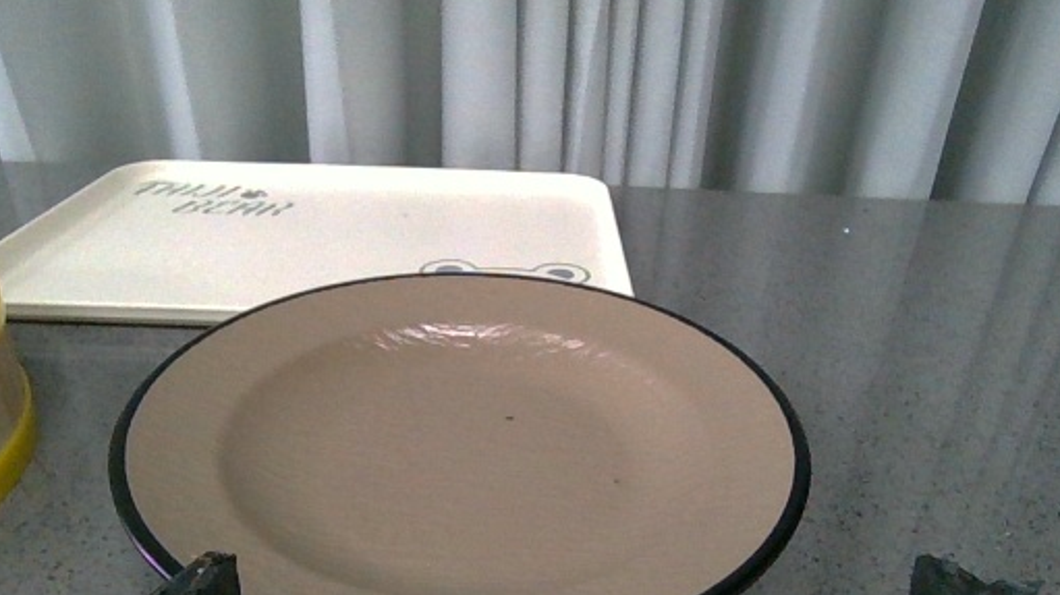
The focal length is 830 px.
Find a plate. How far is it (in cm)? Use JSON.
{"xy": [463, 471], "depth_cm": 30.0}
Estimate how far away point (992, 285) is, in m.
0.513
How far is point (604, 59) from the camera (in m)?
0.620
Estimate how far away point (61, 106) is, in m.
0.694
